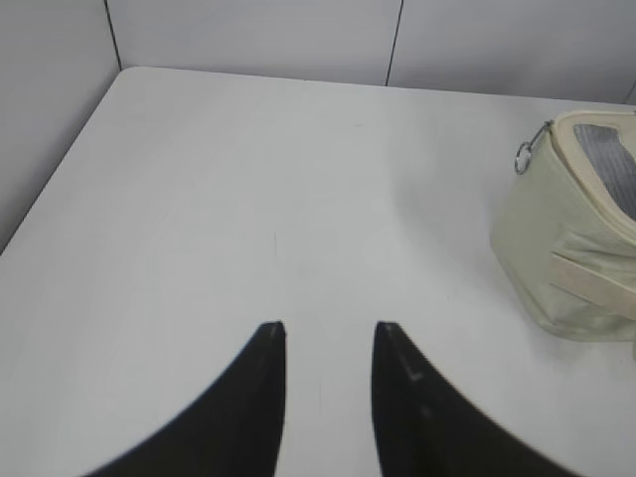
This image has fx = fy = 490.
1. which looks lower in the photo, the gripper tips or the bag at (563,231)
The gripper tips
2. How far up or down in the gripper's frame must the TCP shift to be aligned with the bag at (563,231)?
4.6 centimeters down
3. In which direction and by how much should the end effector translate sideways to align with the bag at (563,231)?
15.9 centimeters to the right
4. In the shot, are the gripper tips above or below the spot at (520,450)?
Above
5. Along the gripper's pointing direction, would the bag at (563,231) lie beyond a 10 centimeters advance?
Yes
